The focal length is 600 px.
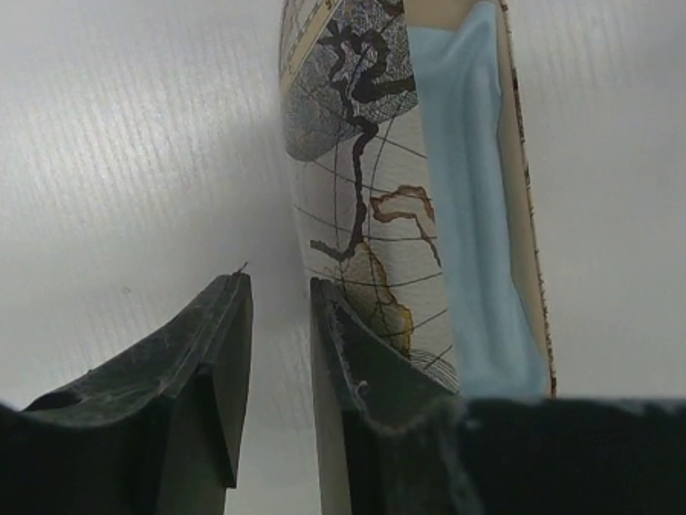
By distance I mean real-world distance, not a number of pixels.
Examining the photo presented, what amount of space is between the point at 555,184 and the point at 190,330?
149 millimetres

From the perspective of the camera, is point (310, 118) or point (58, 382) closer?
point (310, 118)

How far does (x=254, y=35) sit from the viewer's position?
187 mm

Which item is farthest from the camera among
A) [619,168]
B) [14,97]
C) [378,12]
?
[619,168]

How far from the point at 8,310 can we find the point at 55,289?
1.8cm

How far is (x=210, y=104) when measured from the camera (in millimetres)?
189

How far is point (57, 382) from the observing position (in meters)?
0.199

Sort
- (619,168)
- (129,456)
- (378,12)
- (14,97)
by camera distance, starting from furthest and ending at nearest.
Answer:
(619,168)
(14,97)
(378,12)
(129,456)

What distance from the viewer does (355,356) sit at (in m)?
0.093

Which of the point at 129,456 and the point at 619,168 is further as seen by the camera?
the point at 619,168

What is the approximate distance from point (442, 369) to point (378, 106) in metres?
0.054

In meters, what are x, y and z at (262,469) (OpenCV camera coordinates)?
(-0.029, 0.075, 0.215)

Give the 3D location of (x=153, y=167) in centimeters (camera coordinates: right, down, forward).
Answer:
(-6.2, -2.9, 19.0)

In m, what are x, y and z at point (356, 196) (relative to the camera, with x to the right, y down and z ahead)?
(0.003, -0.013, 0.123)

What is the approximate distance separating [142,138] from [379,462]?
16.6 centimetres

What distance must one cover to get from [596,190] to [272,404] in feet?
0.438

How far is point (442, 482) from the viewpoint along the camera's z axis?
0.104 ft

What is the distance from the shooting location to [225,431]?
0.110 meters

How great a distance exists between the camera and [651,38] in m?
0.200

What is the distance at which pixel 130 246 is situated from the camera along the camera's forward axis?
0.194 m

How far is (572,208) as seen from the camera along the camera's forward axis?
20.9cm

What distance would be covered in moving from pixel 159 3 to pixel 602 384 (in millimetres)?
201
